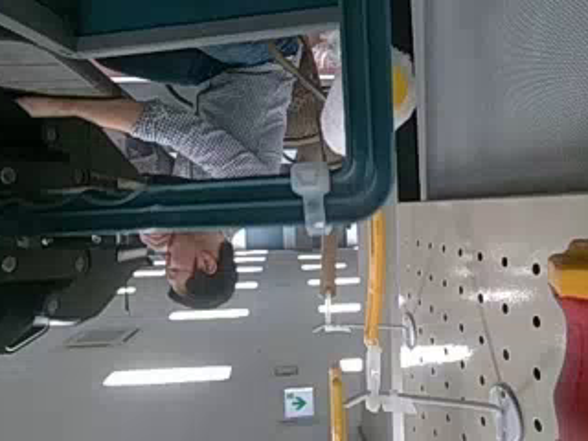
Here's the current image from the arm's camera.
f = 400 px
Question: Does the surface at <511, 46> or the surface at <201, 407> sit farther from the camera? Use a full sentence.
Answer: Of the surface at <511, 46> and the surface at <201, 407>, the camera is farther from the surface at <201, 407>.

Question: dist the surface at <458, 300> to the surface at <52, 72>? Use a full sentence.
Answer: The distance from the surface at <458, 300> to the surface at <52, 72> is 80.2 centimeters.

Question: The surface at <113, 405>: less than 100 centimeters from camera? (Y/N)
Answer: N

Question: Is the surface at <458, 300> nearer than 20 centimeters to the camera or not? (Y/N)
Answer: N

